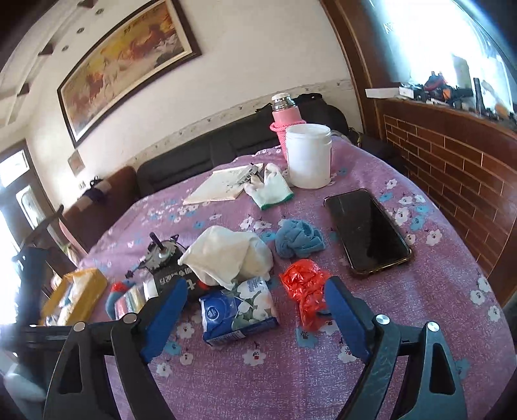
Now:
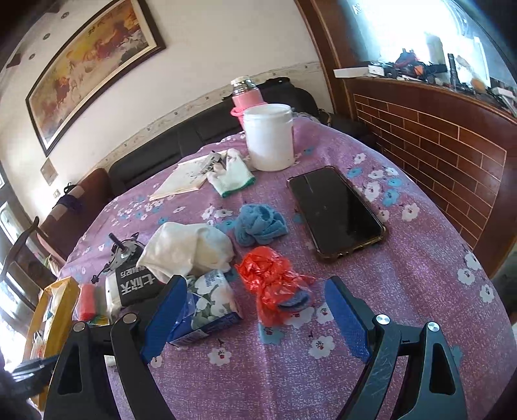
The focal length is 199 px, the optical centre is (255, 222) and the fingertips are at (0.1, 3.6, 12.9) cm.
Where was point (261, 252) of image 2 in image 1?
[304, 264]
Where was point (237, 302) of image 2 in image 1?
[276, 308]
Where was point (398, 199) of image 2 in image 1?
[424, 225]
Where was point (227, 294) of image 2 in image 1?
[269, 300]
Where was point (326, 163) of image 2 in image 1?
[360, 186]
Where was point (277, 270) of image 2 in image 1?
[319, 281]
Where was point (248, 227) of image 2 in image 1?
[290, 241]
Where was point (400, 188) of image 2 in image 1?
[427, 214]
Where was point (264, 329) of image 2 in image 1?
[301, 333]
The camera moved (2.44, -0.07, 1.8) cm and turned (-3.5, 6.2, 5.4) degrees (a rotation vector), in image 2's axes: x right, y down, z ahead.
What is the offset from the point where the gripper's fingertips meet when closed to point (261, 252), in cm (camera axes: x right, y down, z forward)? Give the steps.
Same point in image 1: (304, 264)
Lens distortion: too large to triangulate
Estimated depth ≈ 16.5 cm
Right of the camera = (x − centre x) × depth / focal length = (261 − 255) × 16.5 / 199 = 0.5 cm
Down from the camera = (y − centre y) × depth / focal length = (252 − 222) × 16.5 / 199 = 2.5 cm
From the fingertips = (right, down, depth) − fingertips = (0.5, 2.5, 16.5) − (0.1, 3.6, 12.9) = (0.4, -1.1, 3.6) cm
Between the fingers? no
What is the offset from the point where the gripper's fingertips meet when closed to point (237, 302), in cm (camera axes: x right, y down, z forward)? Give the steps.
Same point in image 1: (276, 308)
Lens distortion: too large to triangulate
Estimated depth ≈ 16.9 cm
Right of the camera ≈ -1.7 cm
Down from the camera ≈ 7.2 cm
From the fingertips = (right, down, depth) − fingertips = (-1.7, 7.2, 16.9) − (0.1, 3.6, 12.9) = (-1.8, 3.6, 4.0) cm
Between the fingers? no
